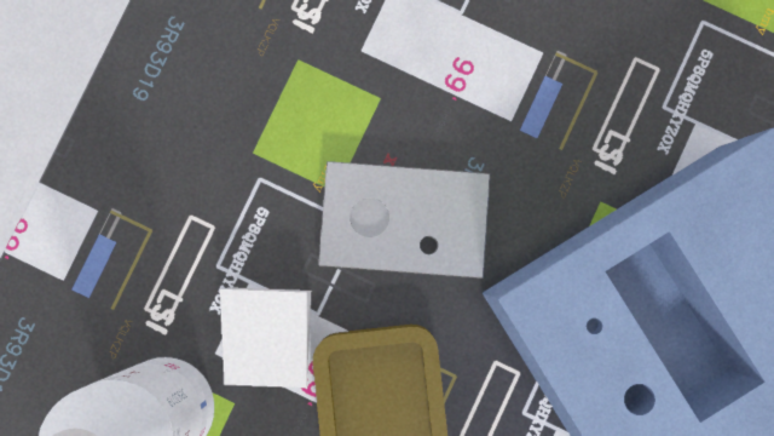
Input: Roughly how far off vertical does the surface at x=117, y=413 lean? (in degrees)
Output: 29
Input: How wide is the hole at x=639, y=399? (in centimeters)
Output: 1.5
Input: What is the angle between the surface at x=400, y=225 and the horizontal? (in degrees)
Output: 0
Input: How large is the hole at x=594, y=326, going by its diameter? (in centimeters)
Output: 0.8
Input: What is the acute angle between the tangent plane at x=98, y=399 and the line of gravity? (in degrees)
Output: 29
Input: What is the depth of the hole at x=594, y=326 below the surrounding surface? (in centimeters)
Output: 0.8
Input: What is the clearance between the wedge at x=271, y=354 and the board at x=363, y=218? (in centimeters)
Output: 1.5
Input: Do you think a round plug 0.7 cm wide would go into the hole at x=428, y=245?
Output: Yes
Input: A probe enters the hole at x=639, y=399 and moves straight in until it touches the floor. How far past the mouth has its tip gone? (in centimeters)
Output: 2.5
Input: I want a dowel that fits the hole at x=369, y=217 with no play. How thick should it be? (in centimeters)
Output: 2.1
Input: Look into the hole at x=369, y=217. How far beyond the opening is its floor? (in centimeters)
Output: 0.5
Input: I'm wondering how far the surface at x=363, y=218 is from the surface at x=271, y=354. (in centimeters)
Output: 8.8
